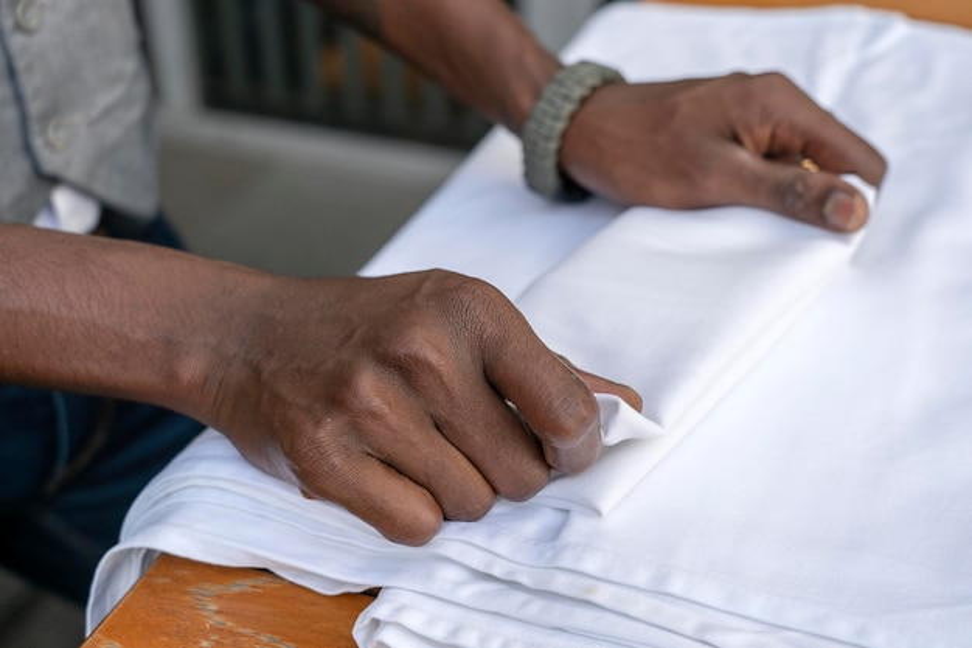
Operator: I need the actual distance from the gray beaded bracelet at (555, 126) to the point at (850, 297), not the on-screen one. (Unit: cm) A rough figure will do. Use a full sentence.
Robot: The gray beaded bracelet at (555, 126) and the point at (850, 297) are 18 centimetres apart.
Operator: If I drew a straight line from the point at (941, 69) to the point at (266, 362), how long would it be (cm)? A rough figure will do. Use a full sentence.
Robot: Between the point at (941, 69) and the point at (266, 362), the distance is 43 centimetres.
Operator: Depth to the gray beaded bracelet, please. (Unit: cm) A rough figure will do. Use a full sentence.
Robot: The gray beaded bracelet sits 88 centimetres from the camera.
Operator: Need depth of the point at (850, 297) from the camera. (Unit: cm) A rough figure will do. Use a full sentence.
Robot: The point at (850, 297) lies at roughly 78 centimetres from the camera.
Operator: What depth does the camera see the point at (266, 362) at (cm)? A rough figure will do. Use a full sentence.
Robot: The camera is separated from the point at (266, 362) by 70 centimetres.
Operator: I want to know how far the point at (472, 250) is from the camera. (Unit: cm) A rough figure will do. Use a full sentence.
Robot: The scene depth at the point at (472, 250) is 84 centimetres.
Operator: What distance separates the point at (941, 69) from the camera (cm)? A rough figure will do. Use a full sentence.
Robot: By my estimate, the point at (941, 69) is 93 centimetres from the camera.
